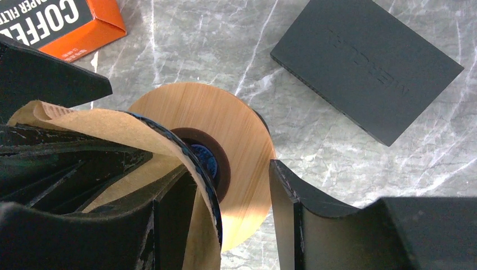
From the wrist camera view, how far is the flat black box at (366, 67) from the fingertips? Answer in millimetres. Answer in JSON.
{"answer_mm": 184}
